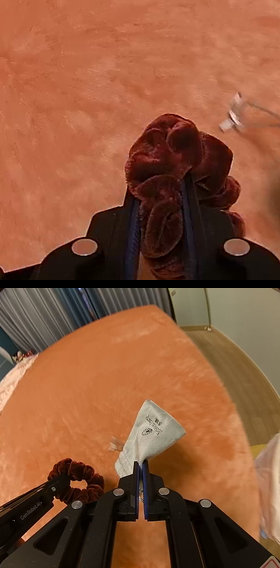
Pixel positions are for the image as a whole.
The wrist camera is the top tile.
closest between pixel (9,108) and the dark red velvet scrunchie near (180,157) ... The dark red velvet scrunchie near (180,157)
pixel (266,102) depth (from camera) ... 0.238m
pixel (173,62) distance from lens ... 0.233m
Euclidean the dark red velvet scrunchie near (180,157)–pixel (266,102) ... 0.152m
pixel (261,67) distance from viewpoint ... 0.245m
